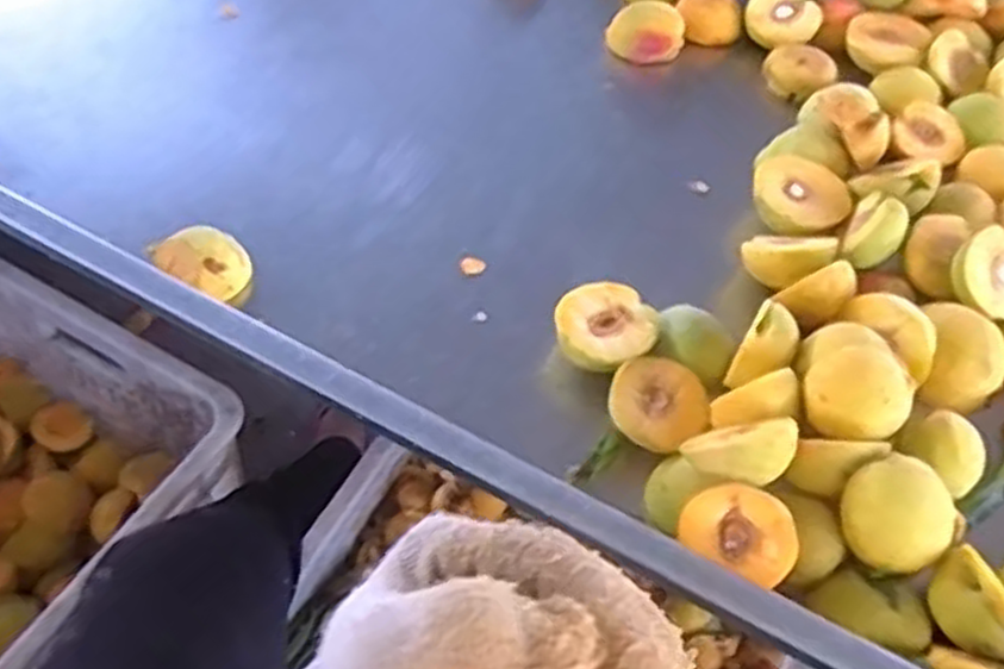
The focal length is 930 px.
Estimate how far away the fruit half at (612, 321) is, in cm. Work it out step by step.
Endpoints: (554, 326), (658, 326)
Physical size ≈ 6.8 cm
Size in pixels = 658 − 554 = 104 px
Depth = focal length × physical size / size in pixels = 930 × 6.8 / 104 = 60.8 cm
